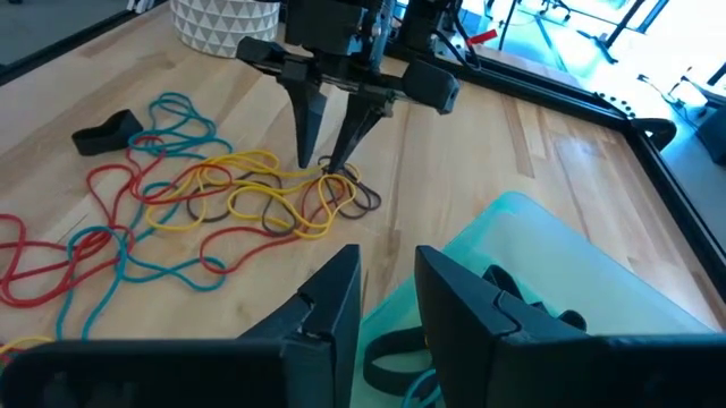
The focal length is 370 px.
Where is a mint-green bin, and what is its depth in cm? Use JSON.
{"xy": [515, 237], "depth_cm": 32.9}
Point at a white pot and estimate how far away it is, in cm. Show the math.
Location: (212, 22)
Edge pixels: (175, 28), (276, 28)
Span in the image = 276 - 175 = 101 px
Actual span: about 11.9 cm
Distance from the camera = focal length * actual span / span in the image = 370 * 11.9 / 101 = 43.6 cm
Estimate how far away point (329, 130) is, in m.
0.402
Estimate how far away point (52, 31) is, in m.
0.402
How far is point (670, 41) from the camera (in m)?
3.528
